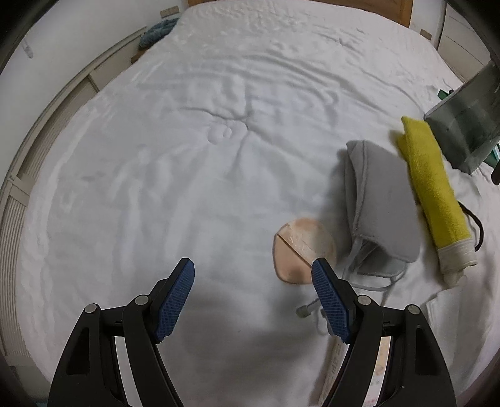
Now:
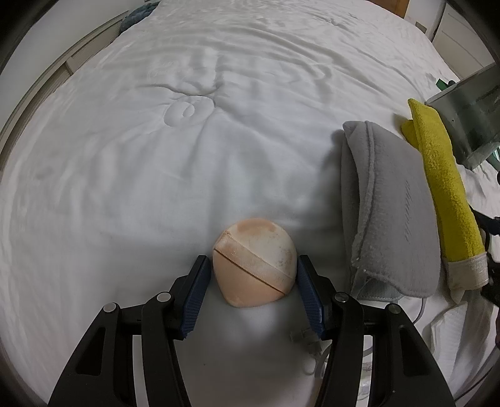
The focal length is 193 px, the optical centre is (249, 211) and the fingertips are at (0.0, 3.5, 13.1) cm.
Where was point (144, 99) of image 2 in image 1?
[188, 120]
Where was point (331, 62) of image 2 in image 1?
[338, 86]
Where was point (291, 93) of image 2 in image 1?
[306, 118]
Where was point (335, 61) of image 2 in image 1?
[342, 85]
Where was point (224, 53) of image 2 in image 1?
[250, 82]
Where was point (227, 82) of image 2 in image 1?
[256, 110]
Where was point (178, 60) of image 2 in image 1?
[212, 86]
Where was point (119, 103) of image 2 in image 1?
[166, 122]
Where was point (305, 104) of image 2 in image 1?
[317, 127]
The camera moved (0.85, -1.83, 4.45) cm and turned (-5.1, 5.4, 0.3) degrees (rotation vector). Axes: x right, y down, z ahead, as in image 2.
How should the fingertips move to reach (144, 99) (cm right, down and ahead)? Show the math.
Match in image 1: (188, 120)
Lens distortion: too large to triangulate
Depth by eye ≈ 14.2 cm
Right of the camera ≈ -10.3 cm
Down from the camera ≈ -10.9 cm
Offset = (right, down, depth) - fingertips = (-10.3, -10.9, 14.2) - (0.0, 3.5, 13.1) = (-10.3, -14.4, 1.1) cm
Between the fingers? no
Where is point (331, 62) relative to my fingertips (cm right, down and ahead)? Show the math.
Match in image 1: (338, 86)
Lens distortion: too large to triangulate
Depth by eye ≈ 17.0 cm
Right of the camera ≈ 10.2 cm
Down from the camera ≈ -18.7 cm
Offset = (right, down, depth) - fingertips = (10.2, -18.7, 17.0) - (0.0, 3.5, 13.1) = (10.2, -22.2, 3.9) cm
Between the fingers? no
